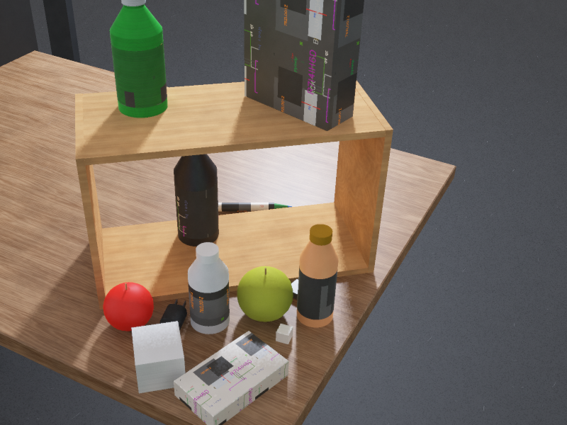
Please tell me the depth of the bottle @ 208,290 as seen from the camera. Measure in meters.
I'd say 0.940 meters.

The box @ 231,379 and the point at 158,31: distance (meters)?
I'd say 0.452 meters.

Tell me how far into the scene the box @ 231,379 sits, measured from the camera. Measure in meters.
I'd say 0.886 meters.

